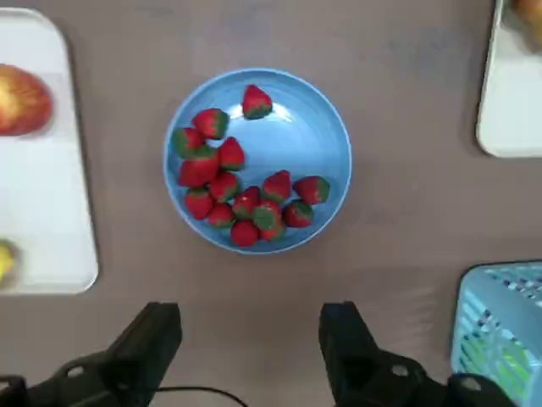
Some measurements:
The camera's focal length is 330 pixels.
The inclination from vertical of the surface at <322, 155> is 77°.
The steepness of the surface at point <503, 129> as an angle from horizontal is 1°.
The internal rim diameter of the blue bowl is 0.190 m.
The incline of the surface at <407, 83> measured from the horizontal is 0°.
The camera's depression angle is 74°.
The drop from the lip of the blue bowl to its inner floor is 0.023 m.
